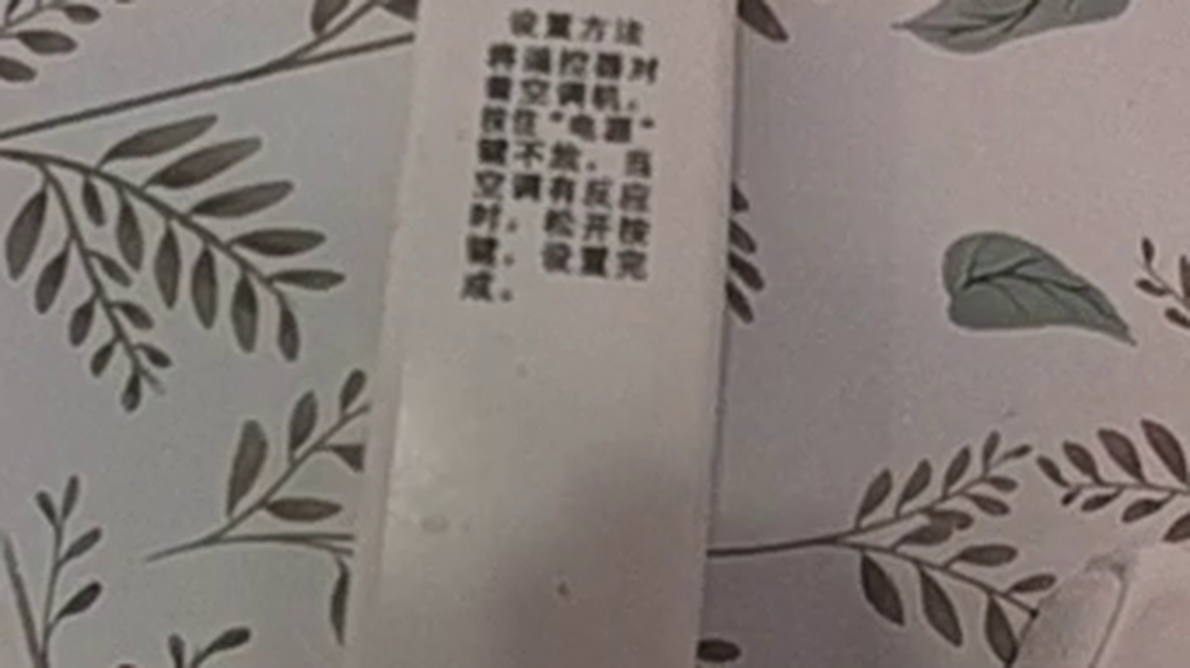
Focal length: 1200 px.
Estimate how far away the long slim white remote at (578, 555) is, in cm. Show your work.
True size ~ 2.7 cm
Opposite edges: (372, 531), (706, 570)
Apparent size = sqrt((706 - 372)**2 + (570 - 531)**2) = 336 px
Distance from the camera = focal length * true size / apparent size = 1200 * 2.7 / 336 = 9.6 cm
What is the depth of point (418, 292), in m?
0.10
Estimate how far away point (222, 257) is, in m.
0.12
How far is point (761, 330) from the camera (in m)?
0.12
